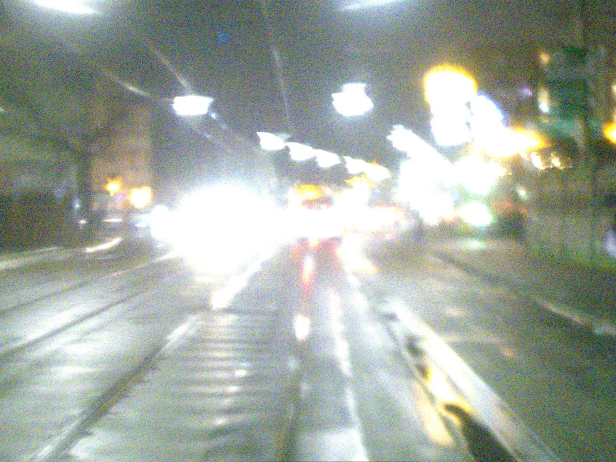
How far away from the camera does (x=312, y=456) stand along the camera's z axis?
8.25 meters

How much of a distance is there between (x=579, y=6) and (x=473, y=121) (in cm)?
3647

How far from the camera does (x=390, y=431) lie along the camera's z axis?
31.5ft

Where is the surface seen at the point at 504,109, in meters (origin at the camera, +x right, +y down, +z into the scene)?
(10.03, -6.17, 67.12)

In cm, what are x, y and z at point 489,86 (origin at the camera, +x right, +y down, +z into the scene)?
(806, -635, 5834)

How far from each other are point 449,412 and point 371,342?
18.7 feet

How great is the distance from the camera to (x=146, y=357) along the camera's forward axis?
14.1 m

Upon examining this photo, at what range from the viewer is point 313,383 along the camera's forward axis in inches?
474

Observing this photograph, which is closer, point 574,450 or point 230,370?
point 574,450

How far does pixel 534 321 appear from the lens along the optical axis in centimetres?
1991

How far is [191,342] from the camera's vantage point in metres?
15.0

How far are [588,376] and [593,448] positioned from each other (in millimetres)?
4101

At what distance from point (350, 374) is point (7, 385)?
319 cm

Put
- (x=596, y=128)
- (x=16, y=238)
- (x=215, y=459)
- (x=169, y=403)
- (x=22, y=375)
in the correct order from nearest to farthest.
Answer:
(x=215, y=459) → (x=169, y=403) → (x=22, y=375) → (x=596, y=128) → (x=16, y=238)

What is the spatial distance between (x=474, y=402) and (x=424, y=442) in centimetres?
238

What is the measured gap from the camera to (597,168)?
35.1 metres

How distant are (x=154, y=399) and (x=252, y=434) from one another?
201 cm

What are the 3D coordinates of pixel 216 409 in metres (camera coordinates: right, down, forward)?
(-0.73, 1.41, 10.56)

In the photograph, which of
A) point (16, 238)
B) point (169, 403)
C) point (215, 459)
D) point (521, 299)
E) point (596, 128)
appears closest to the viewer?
point (215, 459)

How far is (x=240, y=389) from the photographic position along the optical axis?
11.4 metres

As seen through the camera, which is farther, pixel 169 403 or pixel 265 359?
pixel 265 359

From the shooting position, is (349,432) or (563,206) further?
(563,206)

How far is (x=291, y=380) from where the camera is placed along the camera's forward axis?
38.9 feet
